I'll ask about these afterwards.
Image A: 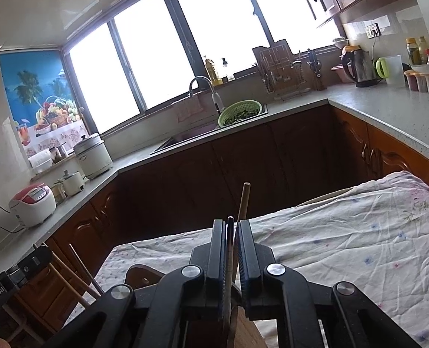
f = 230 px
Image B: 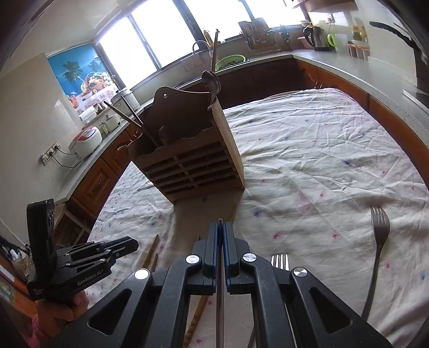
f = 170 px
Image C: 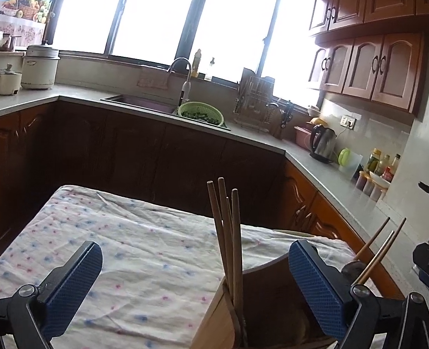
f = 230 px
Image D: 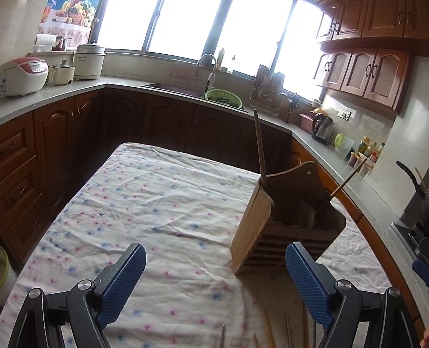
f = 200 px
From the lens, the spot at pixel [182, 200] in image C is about 1.45 metres away.
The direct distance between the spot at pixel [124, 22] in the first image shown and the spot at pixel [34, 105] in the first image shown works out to 1.17 metres.
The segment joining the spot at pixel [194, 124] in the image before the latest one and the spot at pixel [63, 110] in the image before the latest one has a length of 0.80 metres.
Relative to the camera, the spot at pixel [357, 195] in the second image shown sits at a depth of 0.16 metres.
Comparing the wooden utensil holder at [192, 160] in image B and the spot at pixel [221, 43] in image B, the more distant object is the spot at pixel [221, 43] in image B.
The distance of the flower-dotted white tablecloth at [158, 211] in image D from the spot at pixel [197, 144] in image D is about 1.14 metres.
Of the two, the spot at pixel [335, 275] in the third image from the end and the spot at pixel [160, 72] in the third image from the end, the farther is the spot at pixel [160, 72] in the third image from the end.
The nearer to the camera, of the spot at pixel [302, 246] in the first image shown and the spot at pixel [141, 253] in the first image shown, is the spot at pixel [302, 246] in the first image shown.
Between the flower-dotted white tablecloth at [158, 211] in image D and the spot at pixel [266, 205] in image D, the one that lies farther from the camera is the flower-dotted white tablecloth at [158, 211] in image D.
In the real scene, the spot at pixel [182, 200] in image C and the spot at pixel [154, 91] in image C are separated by 0.88 metres, point to point.
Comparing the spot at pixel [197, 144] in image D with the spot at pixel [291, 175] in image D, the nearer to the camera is the spot at pixel [291, 175] in image D.
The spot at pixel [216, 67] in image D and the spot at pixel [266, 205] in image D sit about 1.75 metres from each other.
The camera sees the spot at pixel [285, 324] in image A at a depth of 0.05 metres.
